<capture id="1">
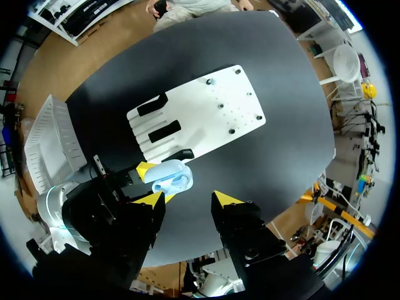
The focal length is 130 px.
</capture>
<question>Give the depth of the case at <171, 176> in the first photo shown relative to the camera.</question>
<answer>Around 139 millimeters</answer>
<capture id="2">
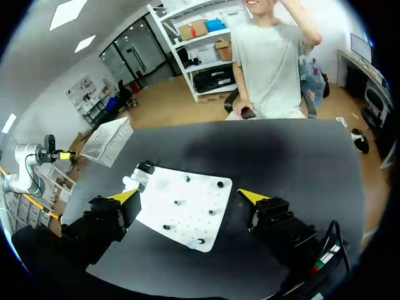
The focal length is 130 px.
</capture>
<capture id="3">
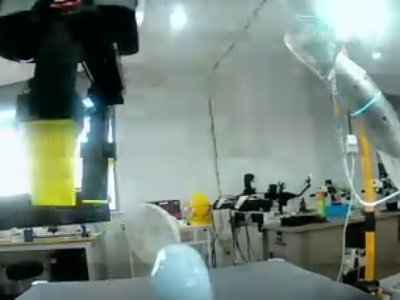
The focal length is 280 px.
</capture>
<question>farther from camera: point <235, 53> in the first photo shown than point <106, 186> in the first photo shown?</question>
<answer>Yes</answer>
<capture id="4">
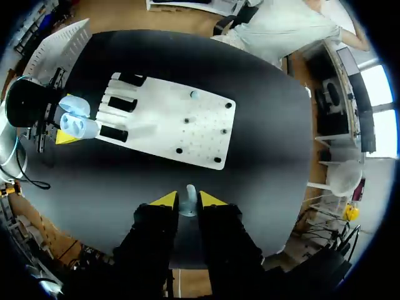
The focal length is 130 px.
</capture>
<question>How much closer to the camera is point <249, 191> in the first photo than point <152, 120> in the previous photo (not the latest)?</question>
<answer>2558 millimeters</answer>
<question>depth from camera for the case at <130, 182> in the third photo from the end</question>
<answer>Around 325 millimeters</answer>
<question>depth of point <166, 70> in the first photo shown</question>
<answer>Around 269 millimeters</answer>
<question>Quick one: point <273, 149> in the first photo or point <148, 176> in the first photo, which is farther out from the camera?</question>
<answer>Point <273, 149> in the first photo</answer>
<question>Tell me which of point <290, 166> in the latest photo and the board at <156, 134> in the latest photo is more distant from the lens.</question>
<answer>Point <290, 166> in the latest photo</answer>
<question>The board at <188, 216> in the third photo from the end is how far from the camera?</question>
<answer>Around 244 millimeters</answer>
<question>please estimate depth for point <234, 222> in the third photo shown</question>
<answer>Around 2191 millimeters</answer>
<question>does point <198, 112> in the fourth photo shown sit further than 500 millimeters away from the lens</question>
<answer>No</answer>
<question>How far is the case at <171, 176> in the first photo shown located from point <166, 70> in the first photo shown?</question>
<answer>Around 250 millimeters</answer>
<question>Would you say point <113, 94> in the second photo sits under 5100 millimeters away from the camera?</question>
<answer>Yes</answer>
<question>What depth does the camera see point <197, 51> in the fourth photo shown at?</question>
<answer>Around 280 millimeters</answer>
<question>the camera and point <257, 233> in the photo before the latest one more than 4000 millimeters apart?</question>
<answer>No</answer>
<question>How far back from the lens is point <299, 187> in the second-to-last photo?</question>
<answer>Around 2905 millimeters</answer>
